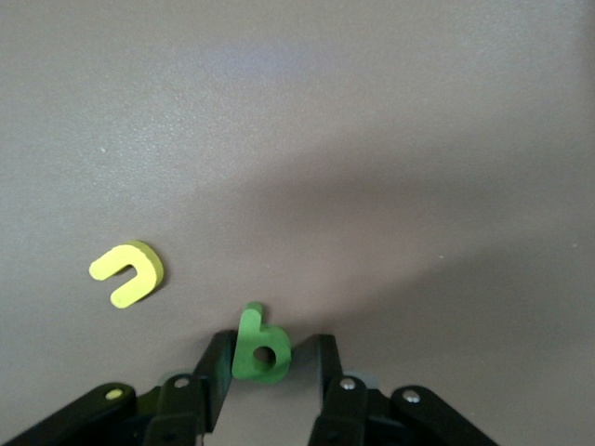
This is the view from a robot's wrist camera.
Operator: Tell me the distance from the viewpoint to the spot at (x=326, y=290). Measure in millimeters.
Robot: 153 millimeters
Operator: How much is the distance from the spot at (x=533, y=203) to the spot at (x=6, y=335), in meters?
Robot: 0.234 meters
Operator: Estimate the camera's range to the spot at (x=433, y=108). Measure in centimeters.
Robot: 14.1 centimeters
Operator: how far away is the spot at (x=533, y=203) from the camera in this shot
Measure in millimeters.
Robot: 146 millimeters
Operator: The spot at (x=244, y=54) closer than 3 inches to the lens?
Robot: no
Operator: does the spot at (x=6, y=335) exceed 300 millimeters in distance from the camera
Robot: no
